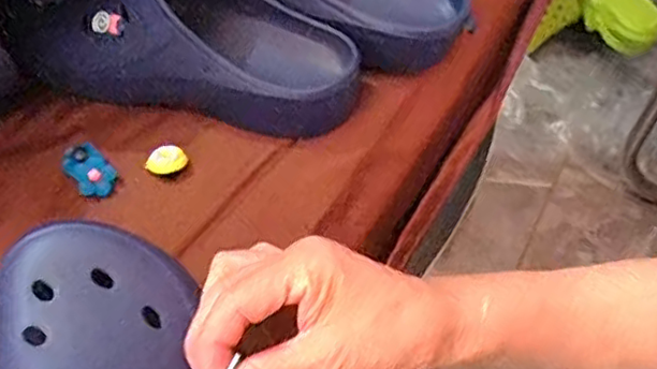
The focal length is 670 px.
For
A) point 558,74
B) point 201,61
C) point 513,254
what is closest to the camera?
point 201,61

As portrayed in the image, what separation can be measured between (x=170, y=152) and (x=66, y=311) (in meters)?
0.152

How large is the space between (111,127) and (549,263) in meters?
0.913

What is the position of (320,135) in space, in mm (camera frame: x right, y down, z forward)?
(-5, -33, 447)

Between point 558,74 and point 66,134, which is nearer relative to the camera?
point 66,134

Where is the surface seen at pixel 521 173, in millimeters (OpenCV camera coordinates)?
(356, -21, 1237)

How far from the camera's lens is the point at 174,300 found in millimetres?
321

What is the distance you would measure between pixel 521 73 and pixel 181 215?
1.073m

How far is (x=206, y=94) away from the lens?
439 millimetres

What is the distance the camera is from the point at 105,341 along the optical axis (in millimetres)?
294

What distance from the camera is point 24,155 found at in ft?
1.404

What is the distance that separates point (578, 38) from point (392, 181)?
1.114 metres

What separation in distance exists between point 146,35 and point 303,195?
14.4 centimetres

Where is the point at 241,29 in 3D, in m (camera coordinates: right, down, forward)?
(-0.063, -0.111, 0.479)

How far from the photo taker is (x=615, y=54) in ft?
4.403

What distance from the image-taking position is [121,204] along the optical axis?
0.419 meters

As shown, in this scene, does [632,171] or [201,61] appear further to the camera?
[632,171]

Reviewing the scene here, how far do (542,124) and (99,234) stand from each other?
109.9cm

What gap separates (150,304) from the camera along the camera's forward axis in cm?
31.4

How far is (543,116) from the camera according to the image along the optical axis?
1.299 meters

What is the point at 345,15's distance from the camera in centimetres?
46.8

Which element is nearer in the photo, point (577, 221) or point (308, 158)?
point (308, 158)

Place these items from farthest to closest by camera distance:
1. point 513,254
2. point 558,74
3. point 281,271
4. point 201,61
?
point 558,74 > point 513,254 > point 201,61 > point 281,271
